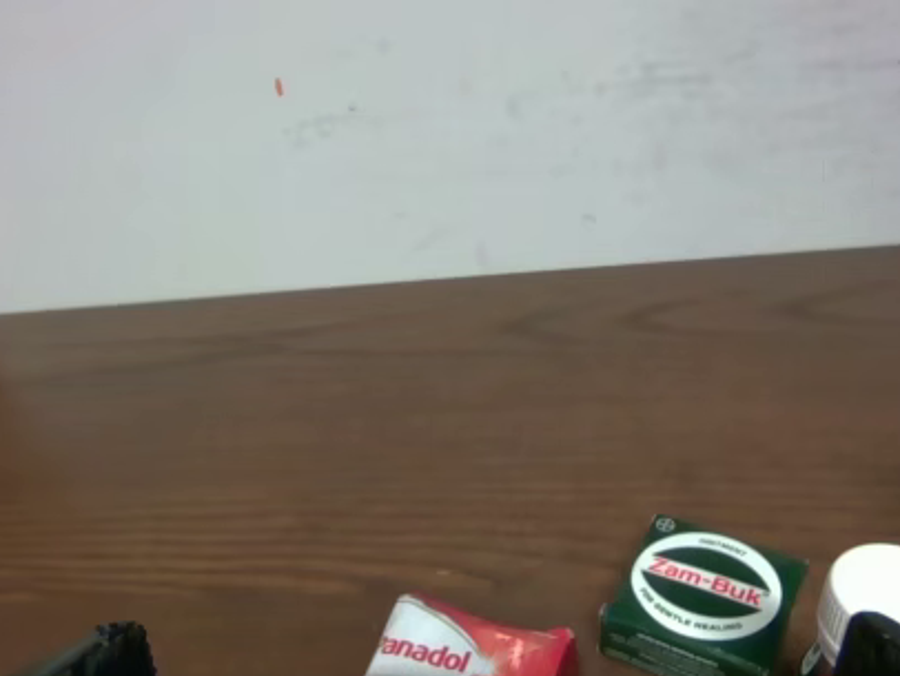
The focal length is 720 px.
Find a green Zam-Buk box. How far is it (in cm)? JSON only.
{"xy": [697, 617], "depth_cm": 26.5}
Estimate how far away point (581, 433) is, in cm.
41.3
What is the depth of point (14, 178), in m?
0.620
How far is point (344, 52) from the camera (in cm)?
54.2
